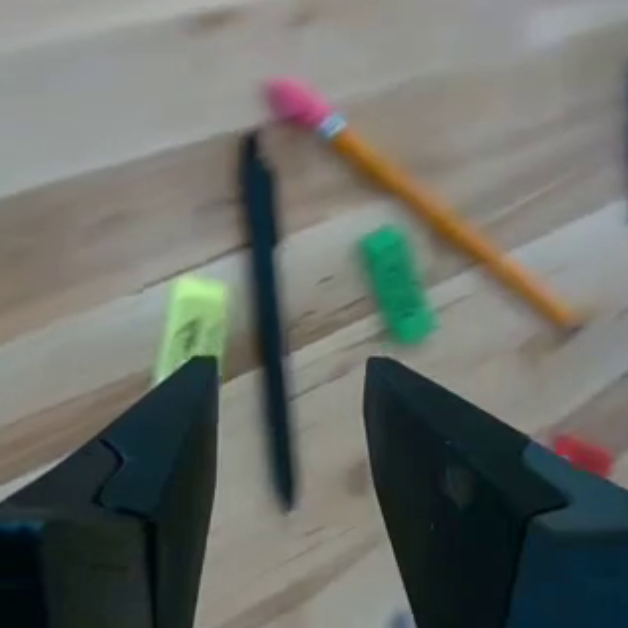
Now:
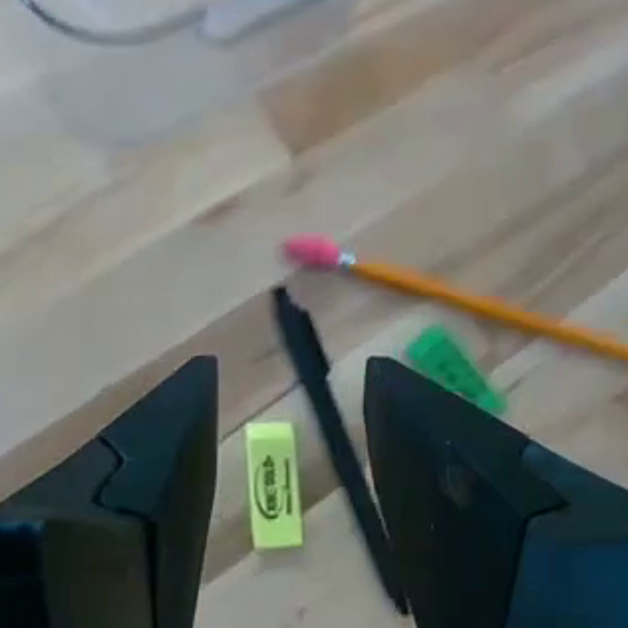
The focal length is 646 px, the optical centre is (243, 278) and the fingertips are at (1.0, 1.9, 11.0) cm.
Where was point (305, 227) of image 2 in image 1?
[295, 72]
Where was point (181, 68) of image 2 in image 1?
out of view
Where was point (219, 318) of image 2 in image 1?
[174, 148]
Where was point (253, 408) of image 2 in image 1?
[186, 261]
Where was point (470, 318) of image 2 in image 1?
[425, 228]
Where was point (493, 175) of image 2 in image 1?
[486, 88]
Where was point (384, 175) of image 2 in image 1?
[386, 46]
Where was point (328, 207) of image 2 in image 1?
[324, 59]
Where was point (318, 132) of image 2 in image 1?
out of view
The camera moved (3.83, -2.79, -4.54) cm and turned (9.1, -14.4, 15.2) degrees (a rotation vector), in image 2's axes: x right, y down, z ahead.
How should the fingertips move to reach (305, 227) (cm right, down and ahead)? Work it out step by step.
Match in image 1: (295, 72)
Lens distortion: small
Without the rotation = (295, 72) rotated by (-9.1, 14.4, -15.2) degrees = (414, 146)
Disparity in x = 414 - 305 = 109 px
Pixels from centre = 414 - 243 = 171 px
Depth = (focal length * move right - pixels from centre * move ahead) / disparity = (646 * 3.83 - 171 * (-4.54)) / 109 = (2474.18 - (-776.34)) / 109 = 3250.52 / 109 = 29.8 cm
Right of the camera = (x - centre x) * depth / focal length = (305 - 243) * 29.8 / 646 = 2.9 cm
Down from the camera = (y - centre y) * depth / focal length = (227 - 278) * 29.8 / 646 = -2.4 cm
From the fingertips = (right, down, depth) - fingertips = (2.9, -2.4, 29.8) - (1.0, 1.9, 11.0) = (1.9, -4.3, 18.8) cm
Between the fingers? no
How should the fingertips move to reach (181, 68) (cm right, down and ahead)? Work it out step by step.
Match in image 1: out of view, so can't triangulate
Depth ≈ 30.5 cm
Right of the camera = (x - centre x) * depth / focal length = (181 - 243) * 30.5 / 646 = -2.9 cm
Down from the camera = (y - centre y) * depth / focal length = (68 - 278) * 30.5 / 646 = -9.9 cm
From the fingertips = (right, down, depth) - fingertips = (-2.9, -9.9, 30.5) - (1.0, 1.9, 11.0) = (-3.9, -11.8, 19.5) cm
Between the fingers? no
